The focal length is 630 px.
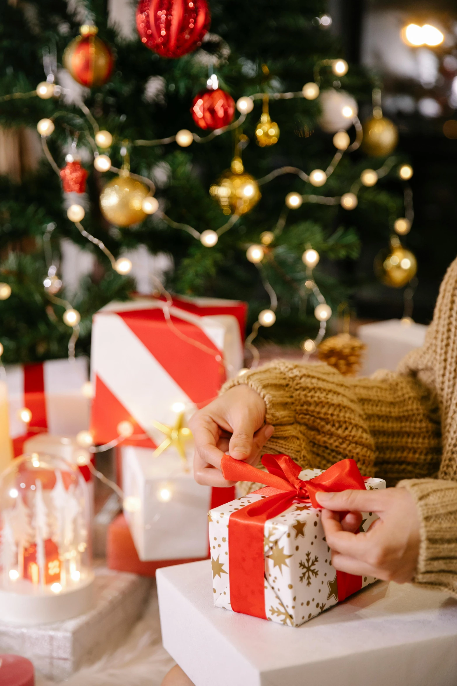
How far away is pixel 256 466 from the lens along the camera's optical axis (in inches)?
27.1

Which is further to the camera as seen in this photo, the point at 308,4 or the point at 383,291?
the point at 383,291

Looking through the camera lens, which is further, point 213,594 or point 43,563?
point 43,563

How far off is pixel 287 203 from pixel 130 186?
0.41m

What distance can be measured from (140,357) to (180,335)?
82mm

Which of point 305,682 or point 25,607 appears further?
point 25,607

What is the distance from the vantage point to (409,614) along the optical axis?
0.56m

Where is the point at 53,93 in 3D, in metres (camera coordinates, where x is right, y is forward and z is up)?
(-0.31, 1.10, 0.44)

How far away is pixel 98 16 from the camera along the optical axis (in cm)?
107

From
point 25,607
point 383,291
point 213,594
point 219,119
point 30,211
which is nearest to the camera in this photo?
point 213,594

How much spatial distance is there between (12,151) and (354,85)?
3.04 ft

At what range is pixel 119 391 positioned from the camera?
1.09 meters

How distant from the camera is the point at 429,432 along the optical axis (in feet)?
2.48

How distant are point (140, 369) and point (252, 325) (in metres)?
0.30

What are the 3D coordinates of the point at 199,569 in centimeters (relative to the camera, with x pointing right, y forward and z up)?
(-3, 64, -23)

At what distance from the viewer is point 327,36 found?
1.26m

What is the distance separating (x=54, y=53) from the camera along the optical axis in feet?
3.69

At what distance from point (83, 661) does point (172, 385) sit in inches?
16.9

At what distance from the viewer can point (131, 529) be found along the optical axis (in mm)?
1047

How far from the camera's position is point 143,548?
99 centimetres

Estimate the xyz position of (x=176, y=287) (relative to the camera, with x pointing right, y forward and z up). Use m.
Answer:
(-0.10, 1.22, 0.11)

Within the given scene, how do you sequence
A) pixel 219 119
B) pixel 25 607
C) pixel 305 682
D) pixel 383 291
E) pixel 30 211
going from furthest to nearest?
pixel 383 291 → pixel 30 211 → pixel 219 119 → pixel 25 607 → pixel 305 682

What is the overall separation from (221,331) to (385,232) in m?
0.72
